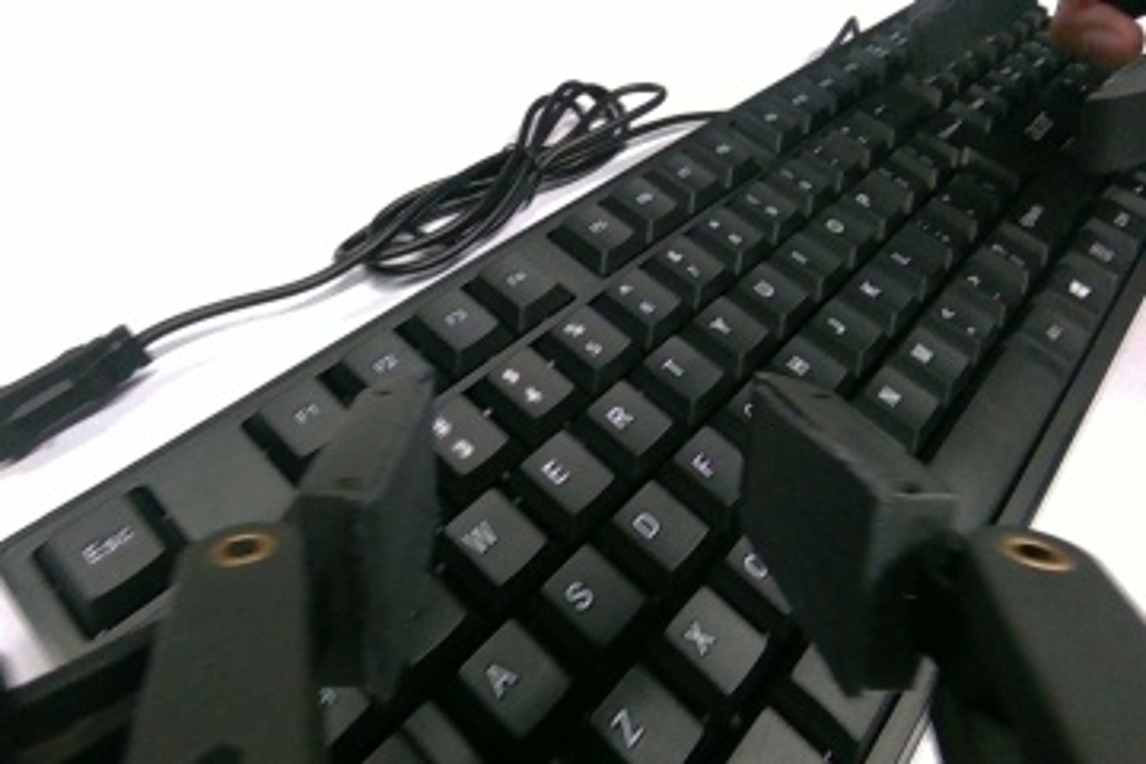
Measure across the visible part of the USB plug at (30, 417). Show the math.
Actual span ≈ 1.3 cm
Edge pixels: (13, 384), (42, 440)
Span in pixels = sqrt((42 - 13)^2 + (440 - 384)^2) = 63 px
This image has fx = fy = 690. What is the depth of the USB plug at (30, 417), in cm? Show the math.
Depth = focal length * actual span / span in pixels = 690 * 1.3 / 63 = 14.2 cm
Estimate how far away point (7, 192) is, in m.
0.186
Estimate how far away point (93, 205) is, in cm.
18.7
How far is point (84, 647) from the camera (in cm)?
10.4
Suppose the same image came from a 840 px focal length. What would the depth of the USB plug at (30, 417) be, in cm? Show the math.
Depth = focal length * actual span / span in pixels = 840 * 1.3 / 63 = 17.3 cm
